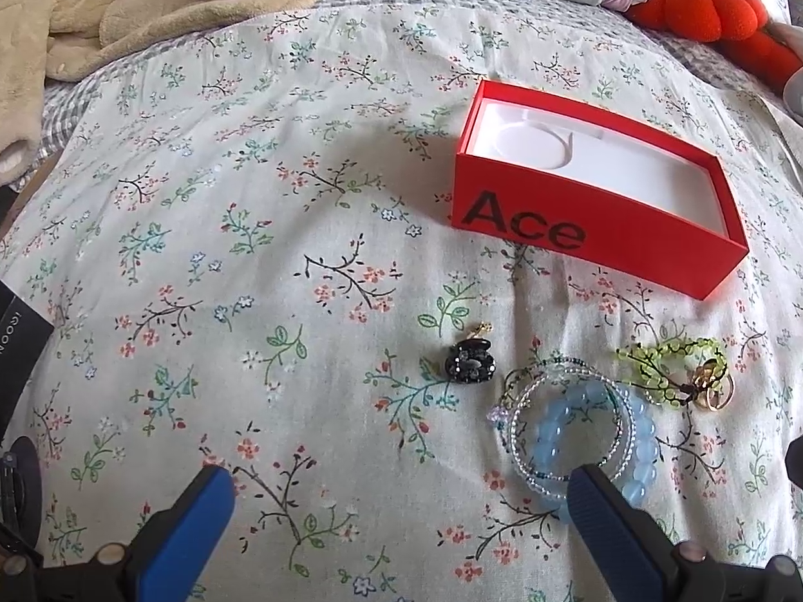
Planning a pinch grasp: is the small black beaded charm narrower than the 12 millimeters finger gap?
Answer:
no
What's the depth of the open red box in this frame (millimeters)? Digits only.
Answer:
191
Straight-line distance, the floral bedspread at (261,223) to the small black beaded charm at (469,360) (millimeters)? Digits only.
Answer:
156
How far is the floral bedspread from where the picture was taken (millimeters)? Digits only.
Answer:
232
